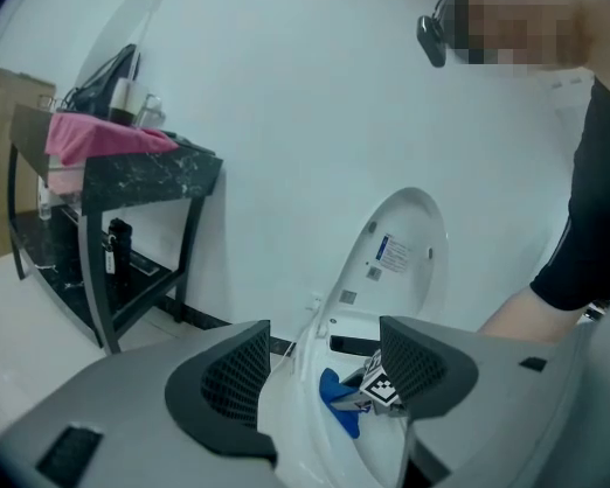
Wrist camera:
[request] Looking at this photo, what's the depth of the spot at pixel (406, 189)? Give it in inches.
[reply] 19.2 inches
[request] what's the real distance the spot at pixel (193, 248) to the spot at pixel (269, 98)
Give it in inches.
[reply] 29.9 inches
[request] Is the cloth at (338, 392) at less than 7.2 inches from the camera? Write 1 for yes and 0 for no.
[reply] 0
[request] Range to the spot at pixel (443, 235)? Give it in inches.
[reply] 20.6 inches
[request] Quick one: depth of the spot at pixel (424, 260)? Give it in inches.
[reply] 21.8 inches
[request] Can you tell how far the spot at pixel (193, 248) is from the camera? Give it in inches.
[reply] 32.3 inches
